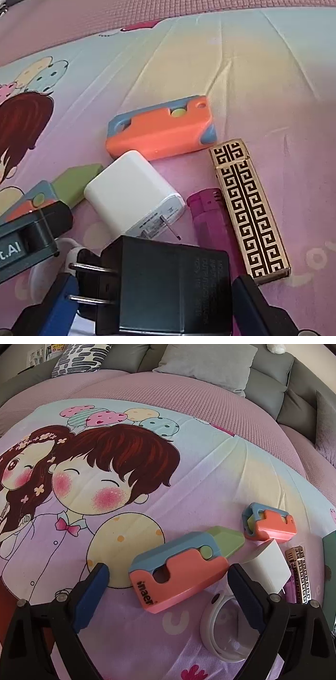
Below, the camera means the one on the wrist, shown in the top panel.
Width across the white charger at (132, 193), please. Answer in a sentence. Edge to edge, the white charger at (132, 193) spans 0.039 metres.
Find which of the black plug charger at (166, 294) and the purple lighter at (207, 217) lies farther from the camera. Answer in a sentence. Out of the black plug charger at (166, 294) and the purple lighter at (207, 217), the one further from the camera is the purple lighter.
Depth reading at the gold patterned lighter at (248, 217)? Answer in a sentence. In this image, the depth of the gold patterned lighter at (248, 217) is roughly 0.138 metres.
